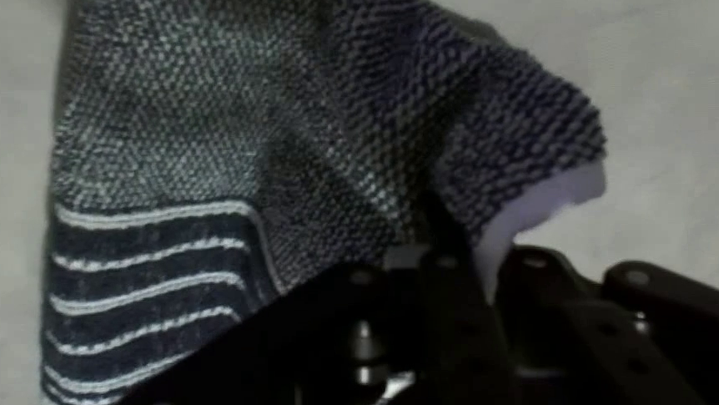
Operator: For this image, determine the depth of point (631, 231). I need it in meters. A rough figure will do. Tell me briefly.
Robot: Looks like 0.36 m.
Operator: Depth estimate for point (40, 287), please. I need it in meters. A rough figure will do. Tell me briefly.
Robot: Roughly 0.27 m.
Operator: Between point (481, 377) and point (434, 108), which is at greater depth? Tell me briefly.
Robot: Point (434, 108) sits farther back.
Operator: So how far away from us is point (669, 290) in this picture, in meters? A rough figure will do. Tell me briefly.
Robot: Around 0.12 m.
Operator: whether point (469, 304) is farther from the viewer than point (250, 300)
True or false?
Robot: false
